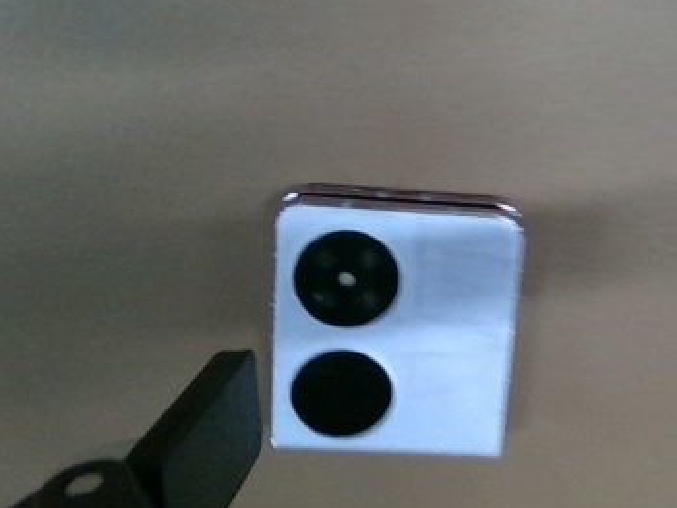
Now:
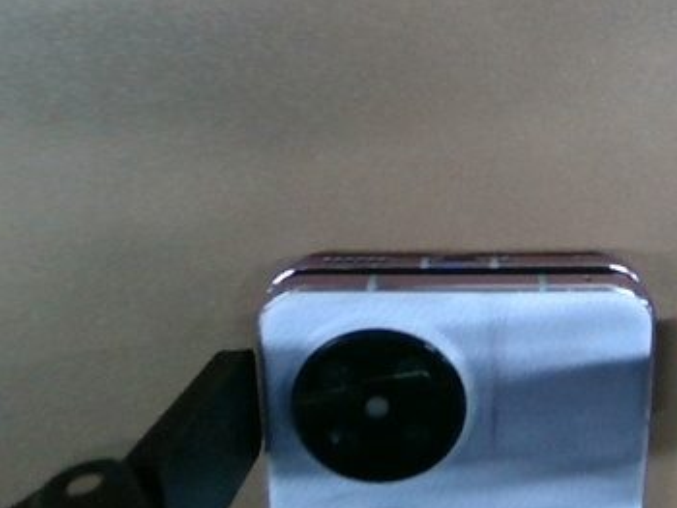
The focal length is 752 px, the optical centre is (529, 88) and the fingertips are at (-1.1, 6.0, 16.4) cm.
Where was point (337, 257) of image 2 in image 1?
[325, 186]
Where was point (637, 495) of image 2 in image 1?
[508, 348]
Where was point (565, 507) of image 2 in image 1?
[461, 353]
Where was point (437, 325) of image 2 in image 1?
[386, 231]
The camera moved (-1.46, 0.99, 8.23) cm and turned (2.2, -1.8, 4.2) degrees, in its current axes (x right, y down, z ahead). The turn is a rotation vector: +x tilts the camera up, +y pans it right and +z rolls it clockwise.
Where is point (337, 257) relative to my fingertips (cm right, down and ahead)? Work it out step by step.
Same point in image 1: (325, 186)
Lens distortion: small
Without the rotation = (325, 186) rotated by (-2.2, 1.8, -4.2) degrees = (358, 228)
Parallax in y = 228 - 257 = -29 px
Pixels from centre = 228 - 88 = 140 px
Depth = (focal length × move down - pixels from centre × move ahead) / parallax = (752 × 0.99 - 140 × 8.23) / (-29) = (744.48 - 1152.2) / (-29) = -407.72 / (-29) = 14.1 cm
Right of the camera = (x - centre x) × depth / focal length = (337 - 529) × 14.1 / 752 = -3.6 cm
Down from the camera = (y - centre y) × depth / focal length = (257 - 88) × 14.1 / 752 = 3.2 cm
Offset = (right, down, depth) - fingertips = (-3.6, 3.2, 14.1) - (-1.1, 6.0, 16.4) = (-2.5, -2.8, -2.3) cm
Would the fingertips close on that exact spot? no
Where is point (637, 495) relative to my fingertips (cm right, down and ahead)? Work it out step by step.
Same point in image 1: (508, 348)
Lens distortion: small
Without the rotation = (508, 348) rotated by (-2.2, 1.8, -4.2) degrees = (552, 381)
Parallax in y = 381 - 495 = -114 px
Pixels from centre = 381 - 88 = 293 px
Depth = (focal length × move down - pixels from centre × move ahead) / parallax = (752 × 0.99 - 293 × 8.23) / (-114) = (744.48 - 2411.39) / (-114) = -1666.91 / (-114) = 14.6 cm
Right of the camera = (x - centre x) × depth / focal length = (637 - 529) × 14.6 / 752 = 2.1 cm
Down from the camera = (y - centre y) × depth / focal length = (495 - 88) × 14.6 / 752 = 7.9 cm
Offset = (right, down, depth) - fingertips = (2.1, 7.9, 14.6) - (-1.1, 6.0, 16.4) = (3.2, 1.9, -1.8) cm
Would the fingertips close on that exact spot? no
